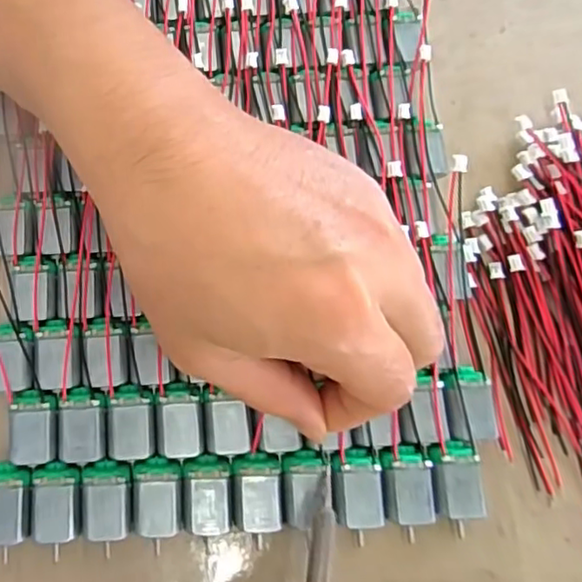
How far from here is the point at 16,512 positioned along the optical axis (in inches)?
8.96

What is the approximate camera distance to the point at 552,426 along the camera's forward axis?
292mm

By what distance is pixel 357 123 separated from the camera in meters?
0.268

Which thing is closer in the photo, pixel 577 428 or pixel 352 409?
pixel 352 409

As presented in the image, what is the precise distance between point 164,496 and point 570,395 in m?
0.174

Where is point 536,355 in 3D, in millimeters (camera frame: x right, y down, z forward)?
(99, 22, 292)

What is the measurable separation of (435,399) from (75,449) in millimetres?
144

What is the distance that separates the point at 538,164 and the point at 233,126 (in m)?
0.162

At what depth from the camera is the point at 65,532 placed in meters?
0.232

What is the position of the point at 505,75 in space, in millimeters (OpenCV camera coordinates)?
(102, -109, 302)

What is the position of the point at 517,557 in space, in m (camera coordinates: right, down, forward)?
(0.082, 0.098, 0.284)

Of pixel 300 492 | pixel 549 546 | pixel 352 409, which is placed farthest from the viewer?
pixel 549 546

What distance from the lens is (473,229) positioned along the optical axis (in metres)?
0.290

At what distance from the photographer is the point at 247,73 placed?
25.6cm

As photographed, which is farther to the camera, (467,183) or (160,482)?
(467,183)

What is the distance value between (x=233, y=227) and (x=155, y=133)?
0.038 m

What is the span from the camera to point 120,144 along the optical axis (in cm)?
17.1

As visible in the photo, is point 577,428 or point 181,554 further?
point 577,428

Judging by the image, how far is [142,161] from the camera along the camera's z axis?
170mm

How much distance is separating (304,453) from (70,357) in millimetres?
100

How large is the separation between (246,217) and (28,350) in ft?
0.392

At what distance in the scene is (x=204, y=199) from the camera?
0.564ft

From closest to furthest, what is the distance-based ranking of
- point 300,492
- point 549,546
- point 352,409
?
point 352,409
point 300,492
point 549,546
